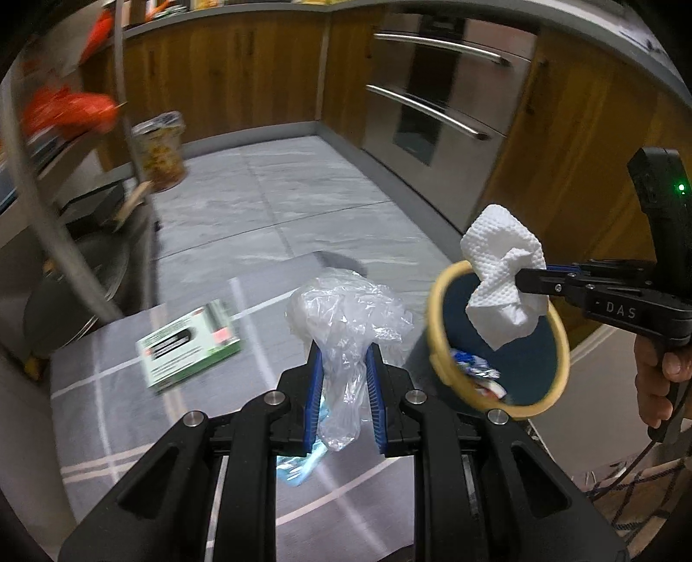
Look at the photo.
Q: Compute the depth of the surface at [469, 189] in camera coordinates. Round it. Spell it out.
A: Sixty-two centimetres.
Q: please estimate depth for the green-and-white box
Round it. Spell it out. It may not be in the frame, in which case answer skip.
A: Twenty-seven centimetres.
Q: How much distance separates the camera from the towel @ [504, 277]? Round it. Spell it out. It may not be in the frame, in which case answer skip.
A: Seventeen centimetres.
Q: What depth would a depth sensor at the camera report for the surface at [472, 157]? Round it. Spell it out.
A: Fifty-seven centimetres.
